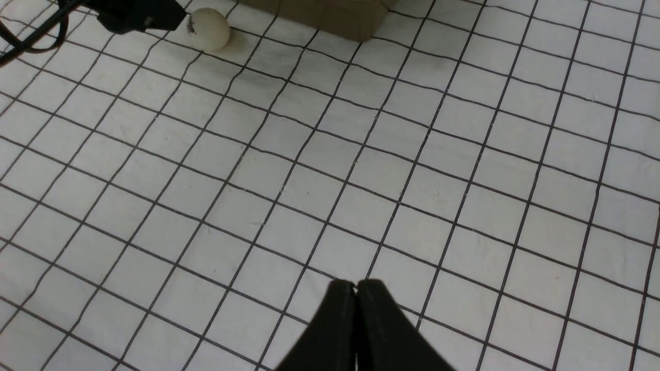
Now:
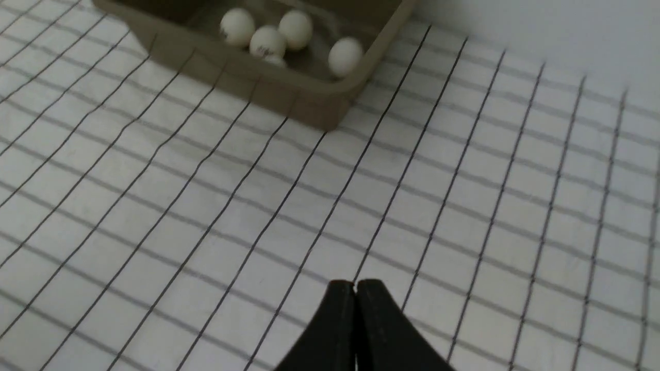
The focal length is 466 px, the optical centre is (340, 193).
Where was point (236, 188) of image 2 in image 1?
[271, 104]
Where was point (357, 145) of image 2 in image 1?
[397, 52]
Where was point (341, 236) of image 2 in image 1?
[386, 149]
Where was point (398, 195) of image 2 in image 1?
[446, 103]
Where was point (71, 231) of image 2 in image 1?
[112, 151]
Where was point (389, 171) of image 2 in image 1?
[434, 78]
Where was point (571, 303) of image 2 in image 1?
[643, 207]
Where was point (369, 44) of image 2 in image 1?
out of view
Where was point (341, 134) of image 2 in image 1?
[379, 43]
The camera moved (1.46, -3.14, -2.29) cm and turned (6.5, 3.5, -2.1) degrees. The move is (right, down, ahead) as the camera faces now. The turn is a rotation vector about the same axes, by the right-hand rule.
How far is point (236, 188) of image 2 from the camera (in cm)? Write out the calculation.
In image 1: (271, 104)
Lens distortion: small
Corrected for the turn = (271, 104) rotated by (-6.5, -3.5, 2.1) degrees = (245, 154)
Disparity in y = 154 − 188 = -34 px
Pixels from centre = 154 − 193 = -39 px
Depth = (focal length × move down − pixels from centre × move ahead) ÷ disparity = (466 × (-3.14) − (-39) × (-2.29)) ÷ (-34) = (-1463.24 − 89.31) ÷ (-34) = -1552.55 ÷ (-34) = 45.7 cm
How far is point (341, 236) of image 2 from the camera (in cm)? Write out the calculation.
In image 1: (386, 149)
Lens distortion: small
Corrected for the turn = (386, 149) rotated by (-6.5, -3.5, 2.1) degrees = (358, 203)
Disparity in y = 203 − 236 = -33 px
Pixels from centre = 203 − 193 = 10 px
Depth = (focal length × move down − pixels from centre × move ahead) ÷ disparity = (466 × (-3.14) − 10 × (-2.29)) ÷ (-33) = (-1463.24 − (-22.9)) ÷ (-33) = -1440.34 ÷ (-33) = 43.6 cm
